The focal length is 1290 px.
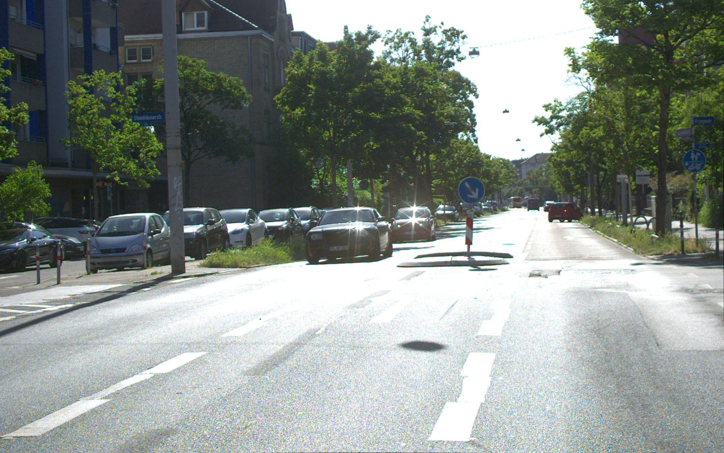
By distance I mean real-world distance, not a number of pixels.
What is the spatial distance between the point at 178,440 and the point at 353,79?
41211 millimetres

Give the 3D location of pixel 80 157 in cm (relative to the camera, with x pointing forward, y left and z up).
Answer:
(7040, 1520, 348)

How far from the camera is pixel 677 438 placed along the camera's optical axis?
8321mm

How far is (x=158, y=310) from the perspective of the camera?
18.4 m

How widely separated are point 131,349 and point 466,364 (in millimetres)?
3791

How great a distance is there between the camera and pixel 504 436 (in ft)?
27.3

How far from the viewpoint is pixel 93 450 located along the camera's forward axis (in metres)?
8.06

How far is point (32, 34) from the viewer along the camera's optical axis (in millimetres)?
61018

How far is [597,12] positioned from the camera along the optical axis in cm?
3779

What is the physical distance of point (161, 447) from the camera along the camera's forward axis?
26.5 ft

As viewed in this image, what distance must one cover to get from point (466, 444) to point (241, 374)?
3.58 metres

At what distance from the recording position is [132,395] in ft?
33.8

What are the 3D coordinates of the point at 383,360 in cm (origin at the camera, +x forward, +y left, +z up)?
(1209, -22, -129)

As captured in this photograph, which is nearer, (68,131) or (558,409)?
(558,409)

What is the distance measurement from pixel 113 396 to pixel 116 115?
173 feet

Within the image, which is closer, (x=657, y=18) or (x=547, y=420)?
(x=547, y=420)

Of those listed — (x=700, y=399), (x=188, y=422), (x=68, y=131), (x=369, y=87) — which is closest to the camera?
(x=188, y=422)

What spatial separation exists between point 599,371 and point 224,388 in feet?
10.9

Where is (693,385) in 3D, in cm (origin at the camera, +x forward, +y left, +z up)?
(1069, -276, -134)

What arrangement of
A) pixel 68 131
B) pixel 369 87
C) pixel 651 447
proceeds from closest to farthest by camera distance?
1. pixel 651 447
2. pixel 369 87
3. pixel 68 131

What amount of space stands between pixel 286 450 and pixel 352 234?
2599cm

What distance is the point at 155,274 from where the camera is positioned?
29297 mm

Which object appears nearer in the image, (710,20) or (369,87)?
(710,20)
